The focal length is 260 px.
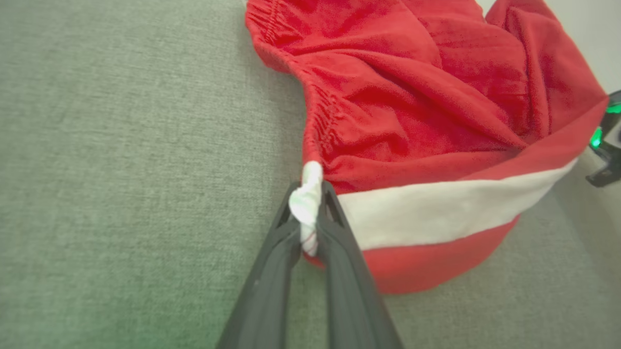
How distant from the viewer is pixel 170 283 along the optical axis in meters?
0.09

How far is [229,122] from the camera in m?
0.13

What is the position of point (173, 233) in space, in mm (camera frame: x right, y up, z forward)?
(-56, -24, 100)

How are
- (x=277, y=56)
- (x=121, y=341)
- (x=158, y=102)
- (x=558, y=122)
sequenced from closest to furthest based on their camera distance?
(x=121, y=341) < (x=158, y=102) < (x=277, y=56) < (x=558, y=122)

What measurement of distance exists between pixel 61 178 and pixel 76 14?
116mm

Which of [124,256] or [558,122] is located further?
[558,122]

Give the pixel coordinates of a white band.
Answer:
(440, 213)

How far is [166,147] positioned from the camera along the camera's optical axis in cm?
11.6

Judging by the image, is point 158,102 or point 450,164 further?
point 450,164

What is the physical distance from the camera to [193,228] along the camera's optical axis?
10.4 centimetres

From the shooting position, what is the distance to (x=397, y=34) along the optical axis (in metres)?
0.17

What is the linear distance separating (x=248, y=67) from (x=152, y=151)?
0.267 feet

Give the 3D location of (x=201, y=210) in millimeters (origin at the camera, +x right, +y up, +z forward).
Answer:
(-47, -16, 108)

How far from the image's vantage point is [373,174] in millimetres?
132

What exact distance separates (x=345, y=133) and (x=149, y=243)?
10.3cm

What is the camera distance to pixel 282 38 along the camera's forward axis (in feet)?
0.53

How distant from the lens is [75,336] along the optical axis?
0.251 ft

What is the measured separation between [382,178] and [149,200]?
0.11 meters
